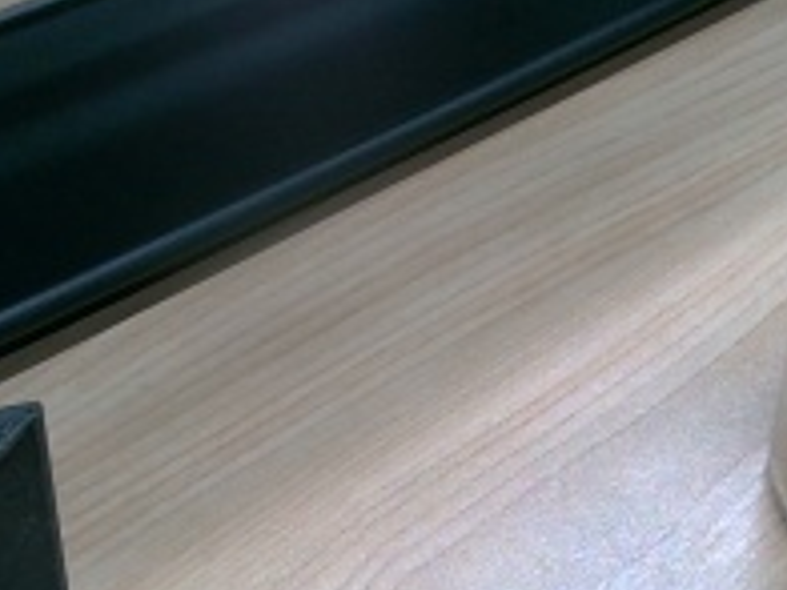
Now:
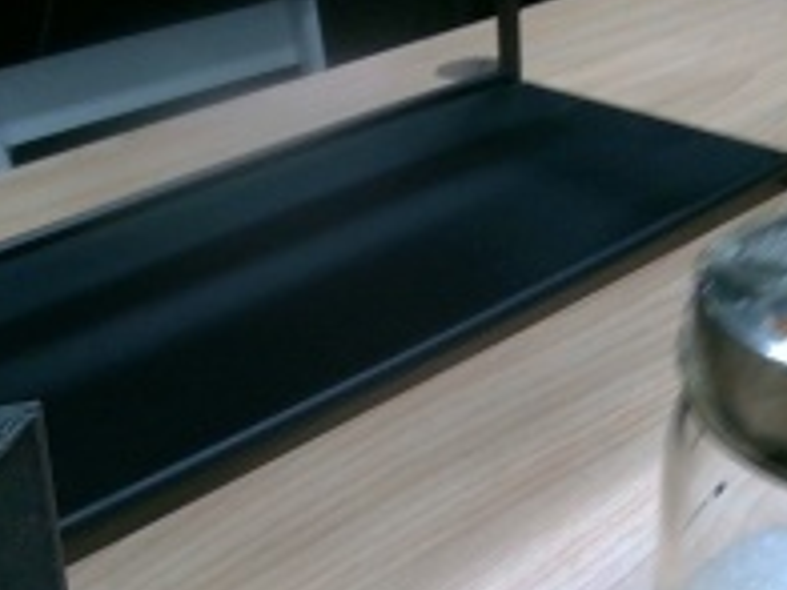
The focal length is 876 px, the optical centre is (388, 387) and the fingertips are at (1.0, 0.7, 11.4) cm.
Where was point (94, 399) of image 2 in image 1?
[63, 181]
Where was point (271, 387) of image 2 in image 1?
[267, 166]
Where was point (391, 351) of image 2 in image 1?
[399, 120]
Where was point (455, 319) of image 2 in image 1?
[493, 81]
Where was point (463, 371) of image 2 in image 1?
[505, 139]
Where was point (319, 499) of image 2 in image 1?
[334, 283]
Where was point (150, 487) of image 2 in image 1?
[125, 278]
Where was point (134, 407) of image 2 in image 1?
[105, 195]
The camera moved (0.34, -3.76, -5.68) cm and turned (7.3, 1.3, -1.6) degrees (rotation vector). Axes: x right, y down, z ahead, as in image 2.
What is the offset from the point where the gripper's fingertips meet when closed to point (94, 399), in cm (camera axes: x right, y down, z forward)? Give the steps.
In image 1: (63, 181)
Lens distortion: small
With the camera's turn undone = (63, 181) rotated by (-7.3, -1.3, 1.6) degrees = (52, 286)
Disparity in y = 286 - 399 = -113 px
Pixels from centre = 286 - 387 = -101 px
Depth = (focal length × move down - pixels from centre × move ahead) / disparity = (876 × (-3.76) - (-101) × (-5.68)) / (-113) = (-3293.76 - 573.68) / (-113) = -3867.44 / (-113) = 34.2 cm
Right of the camera = (x - centre x) × depth / focal length = (94 - 388) × 34.2 / 876 = -11.5 cm
Down from the camera = (y - centre y) × depth / focal length = (399 - 387) × 34.2 / 876 = 0.5 cm
From the fingertips = (right, down, depth) - fingertips = (-11.5, 0.5, 34.2) - (1.0, 0.7, 11.4) = (-12.5, -0.2, 22.8) cm
Between the fingers? no
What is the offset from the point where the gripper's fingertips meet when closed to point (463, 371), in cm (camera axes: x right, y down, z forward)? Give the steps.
In image 1: (505, 139)
Lens distortion: small
With the camera's turn undone = (505, 139) rotated by (-7.3, -1.3, 1.6) degrees = (487, 259)
Disparity in y = 259 - 371 = -112 px
Pixels from centre = 259 - 387 = -128 px
Depth = (focal length × move down - pixels from centre × move ahead) / disparity = (876 × (-3.76) - (-128) × (-5.68)) / (-112) = (-3293.76 - 727.04) / (-112) = -4020.8 / (-112) = 35.9 cm
Right of the camera = (x - centre x) × depth / focal length = (463 - 388) × 35.9 / 876 = 3.1 cm
Down from the camera = (y - centre y) × depth / focal length = (371 - 387) × 35.9 / 876 = -0.7 cm
From the fingertips = (right, down, depth) - fingertips = (3.1, -0.7, 35.9) - (1.0, 0.7, 11.4) = (2.1, -1.4, 24.5) cm
Between the fingers? no
